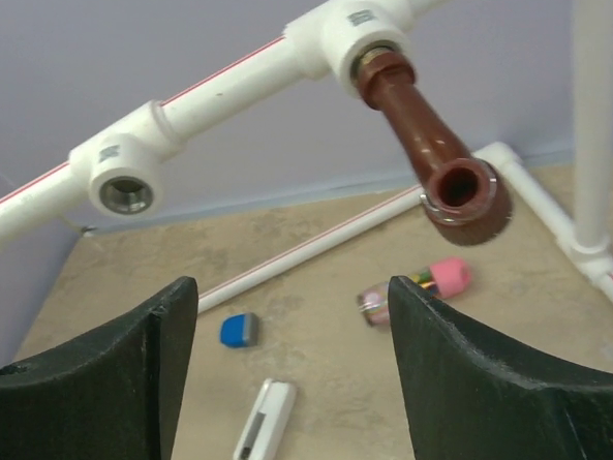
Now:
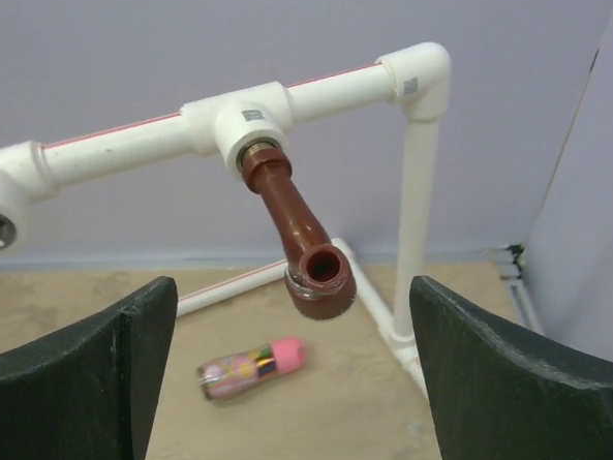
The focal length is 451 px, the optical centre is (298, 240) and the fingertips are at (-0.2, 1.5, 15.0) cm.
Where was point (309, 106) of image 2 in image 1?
out of view
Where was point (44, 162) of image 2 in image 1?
[165, 120]
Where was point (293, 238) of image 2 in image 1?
[421, 156]
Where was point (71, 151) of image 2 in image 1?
[186, 103]
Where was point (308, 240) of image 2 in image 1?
[440, 156]
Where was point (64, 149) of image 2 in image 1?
[179, 102]
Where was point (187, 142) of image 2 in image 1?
[296, 67]
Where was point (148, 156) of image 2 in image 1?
[259, 92]
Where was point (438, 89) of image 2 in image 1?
out of view
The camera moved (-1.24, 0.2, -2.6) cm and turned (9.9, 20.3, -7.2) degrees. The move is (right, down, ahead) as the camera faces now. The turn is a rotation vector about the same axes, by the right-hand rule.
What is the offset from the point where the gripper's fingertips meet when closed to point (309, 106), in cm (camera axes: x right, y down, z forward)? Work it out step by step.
In image 1: out of view, so can't triangulate
Estimated depth ~ 28.3 cm
Right of the camera = (x - centre x) * depth / focal length = (309 - 298) * 28.3 / 451 = 0.7 cm
Down from the camera = (y - centre y) * depth / focal length = (106 - 240) * 28.3 / 451 = -8.4 cm
From the fingertips = (right, down, depth) - fingertips = (0.7, -8.4, 28.3) - (-0.2, 1.5, 15.0) = (0.9, -9.9, 13.3) cm
Between the fingers? no
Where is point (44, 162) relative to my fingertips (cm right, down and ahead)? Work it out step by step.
In image 1: (165, 120)
Lens distortion: small
Corrected for the turn = (165, 120) rotated by (-9.9, -20.3, 7.2) degrees = (-14, 158)
Parallax in x = -14 - 44 = -58 px
Pixels from centre = -14 - 298 = -312 px
Depth = (focal length * move right - pixels from centre * move ahead) / parallax = (451 * (-1.24) - (-312) * (-2.6)) / (-58) = (-559.24 - 811.2) / (-58) = -1370.44 / (-58) = 23.6 cm
Right of the camera = (x - centre x) * depth / focal length = (44 - 298) * 23.6 / 451 = -13.3 cm
Down from the camera = (y - centre y) * depth / focal length = (162 - 240) * 23.6 / 451 = -4.1 cm
From the fingertips = (right, down, depth) - fingertips = (-13.3, -4.1, 23.6) - (-0.2, 1.5, 15.0) = (-13.1, -5.6, 8.6) cm
Between the fingers? no
